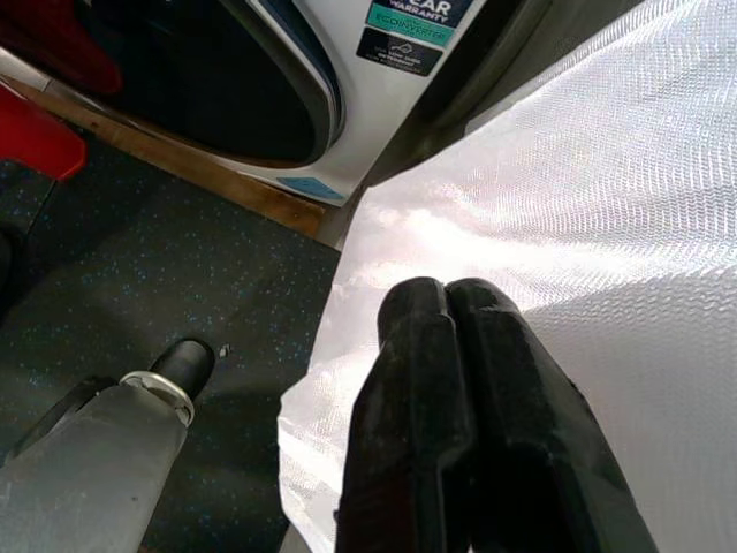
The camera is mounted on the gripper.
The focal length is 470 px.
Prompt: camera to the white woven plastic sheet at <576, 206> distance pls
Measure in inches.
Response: 5 inches

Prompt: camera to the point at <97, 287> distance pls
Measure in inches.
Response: 25 inches

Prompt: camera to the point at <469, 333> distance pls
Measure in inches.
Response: 3 inches

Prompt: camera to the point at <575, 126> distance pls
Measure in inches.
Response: 6 inches

